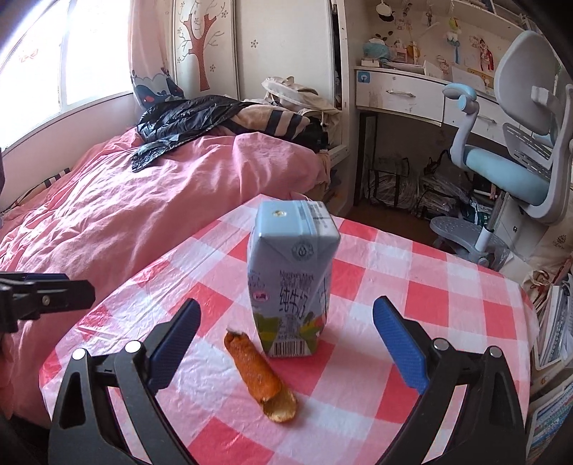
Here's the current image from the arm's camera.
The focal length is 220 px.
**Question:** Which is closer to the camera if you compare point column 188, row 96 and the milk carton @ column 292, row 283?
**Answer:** I'd say the milk carton @ column 292, row 283.

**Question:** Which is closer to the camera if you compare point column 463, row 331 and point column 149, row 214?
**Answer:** I'd say point column 463, row 331.

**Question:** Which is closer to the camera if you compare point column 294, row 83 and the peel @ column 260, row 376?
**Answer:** I'd say the peel @ column 260, row 376.

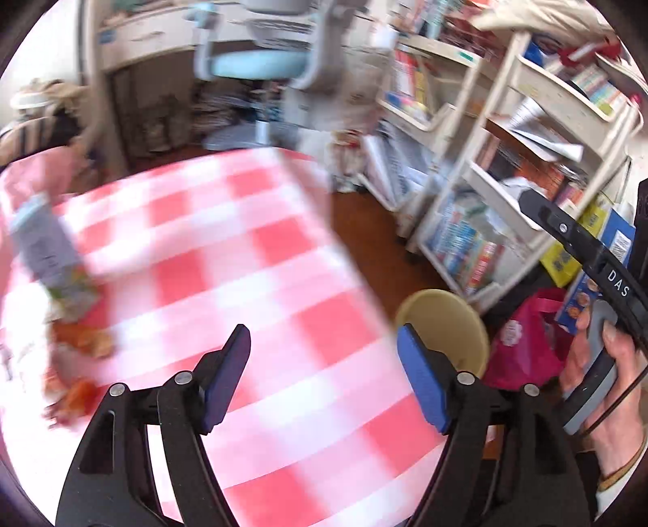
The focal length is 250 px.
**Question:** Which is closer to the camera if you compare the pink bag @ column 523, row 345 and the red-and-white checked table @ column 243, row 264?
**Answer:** I'd say the red-and-white checked table.

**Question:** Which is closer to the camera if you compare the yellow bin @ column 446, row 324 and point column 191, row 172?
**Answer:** I'd say point column 191, row 172.

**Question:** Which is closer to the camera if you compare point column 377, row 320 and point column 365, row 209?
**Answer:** I'd say point column 377, row 320.

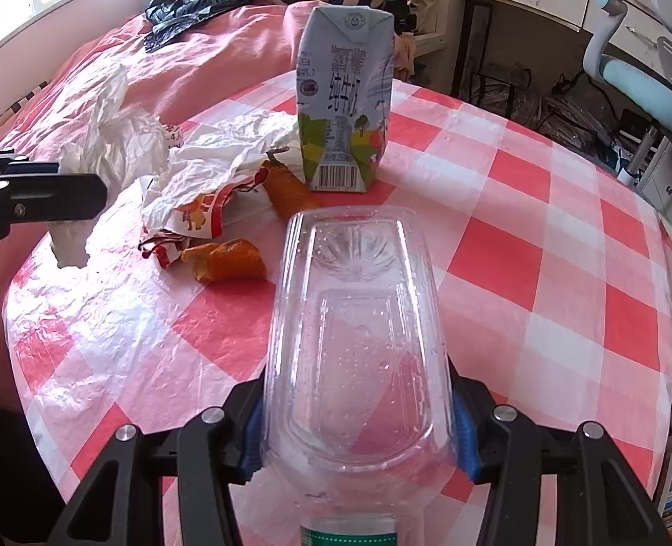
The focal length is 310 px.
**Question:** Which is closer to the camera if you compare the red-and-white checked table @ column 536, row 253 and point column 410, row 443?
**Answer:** I'd say point column 410, row 443.

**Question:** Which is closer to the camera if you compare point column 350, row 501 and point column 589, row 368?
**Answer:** I'd say point column 350, row 501.

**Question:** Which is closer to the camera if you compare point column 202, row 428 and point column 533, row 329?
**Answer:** I'd say point column 202, row 428.

